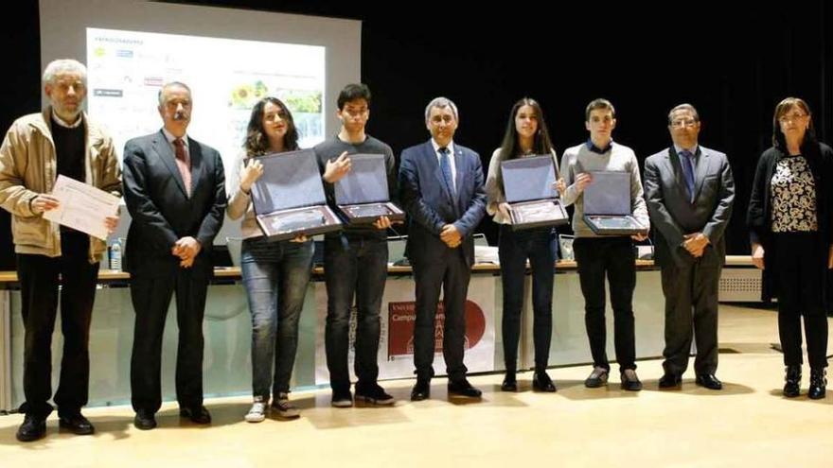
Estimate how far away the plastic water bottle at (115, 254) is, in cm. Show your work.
Opposite edges: (115, 238), (114, 271)
Actual size ~ 20.1 cm
Size in pixels = sqrt((115 - 114)**2 + (271 - 238)**2) = 33 px
Focal length ~ 740 px
Distance from the camera = focal length * actual size / size in pixels = 740 * 20.1 / 33 = 450.7 cm
